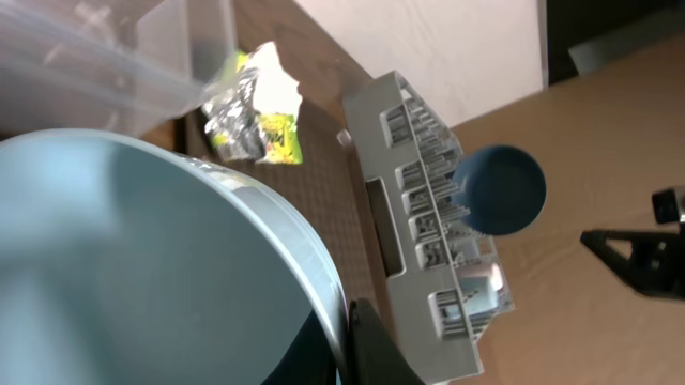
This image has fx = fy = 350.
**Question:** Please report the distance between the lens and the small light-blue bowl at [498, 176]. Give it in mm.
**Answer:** 797 millimetres.

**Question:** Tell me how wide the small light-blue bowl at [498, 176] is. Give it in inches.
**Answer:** 6.7 inches.

